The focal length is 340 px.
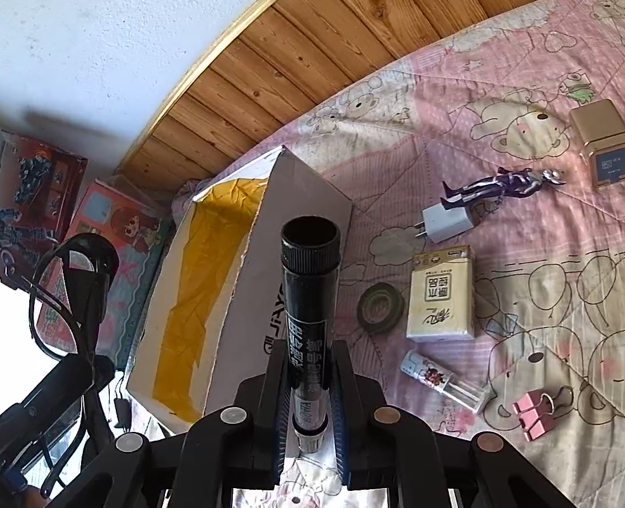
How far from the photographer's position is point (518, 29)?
0.327 meters

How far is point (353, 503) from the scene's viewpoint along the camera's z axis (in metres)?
0.232

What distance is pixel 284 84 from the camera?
580mm

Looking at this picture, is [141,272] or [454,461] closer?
[454,461]

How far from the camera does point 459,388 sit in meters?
0.225

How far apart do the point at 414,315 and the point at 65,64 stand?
0.846 m

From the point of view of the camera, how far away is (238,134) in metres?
0.708

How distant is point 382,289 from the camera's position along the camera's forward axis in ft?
1.038

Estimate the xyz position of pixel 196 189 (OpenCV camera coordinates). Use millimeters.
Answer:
(-308, -173, 859)

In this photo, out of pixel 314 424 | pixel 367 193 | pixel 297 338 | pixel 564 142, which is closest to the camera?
pixel 297 338

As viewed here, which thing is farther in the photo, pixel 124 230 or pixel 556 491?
pixel 124 230

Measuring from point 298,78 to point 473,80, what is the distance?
326 millimetres

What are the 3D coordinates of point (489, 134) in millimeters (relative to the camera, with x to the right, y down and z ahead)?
(187, -128, 310)

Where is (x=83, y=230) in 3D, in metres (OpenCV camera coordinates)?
(-0.625, -0.067, 0.775)

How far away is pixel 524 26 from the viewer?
32.0 centimetres

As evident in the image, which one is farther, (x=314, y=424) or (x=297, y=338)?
(x=314, y=424)

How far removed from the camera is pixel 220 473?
5.6 cm

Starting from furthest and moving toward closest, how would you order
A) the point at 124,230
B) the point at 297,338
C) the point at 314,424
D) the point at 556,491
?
1. the point at 124,230
2. the point at 314,424
3. the point at 297,338
4. the point at 556,491

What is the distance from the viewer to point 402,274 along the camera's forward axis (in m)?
0.317

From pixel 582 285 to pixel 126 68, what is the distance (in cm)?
80.8

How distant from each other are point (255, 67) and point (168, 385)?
0.551m

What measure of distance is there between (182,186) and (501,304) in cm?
87.5

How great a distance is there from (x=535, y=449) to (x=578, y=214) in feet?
0.593
